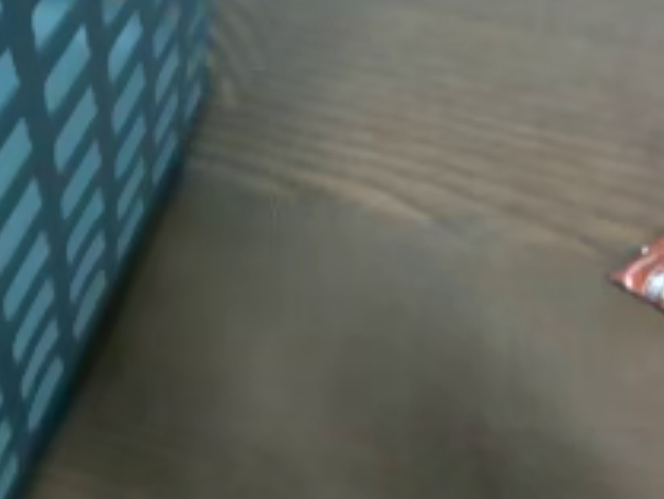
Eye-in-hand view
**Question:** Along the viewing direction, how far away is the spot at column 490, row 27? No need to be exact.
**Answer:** Estimated at 53 centimeters.

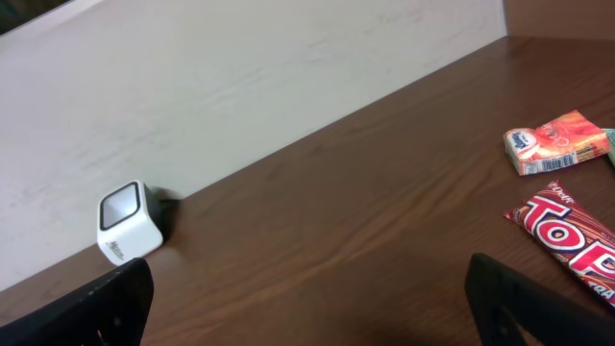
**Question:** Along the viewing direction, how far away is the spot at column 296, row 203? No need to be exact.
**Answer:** Estimated at 45 centimeters.

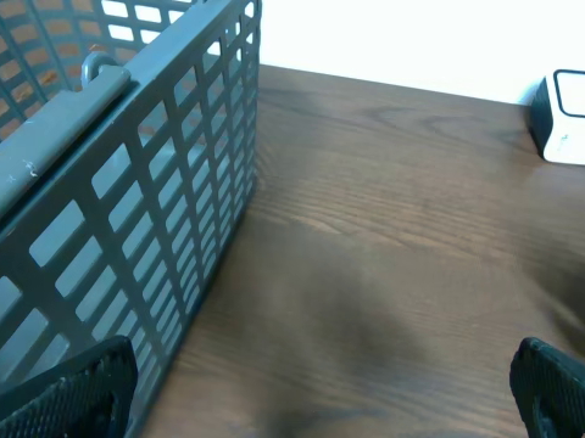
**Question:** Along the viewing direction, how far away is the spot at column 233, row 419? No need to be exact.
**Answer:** Estimated at 33 centimeters.

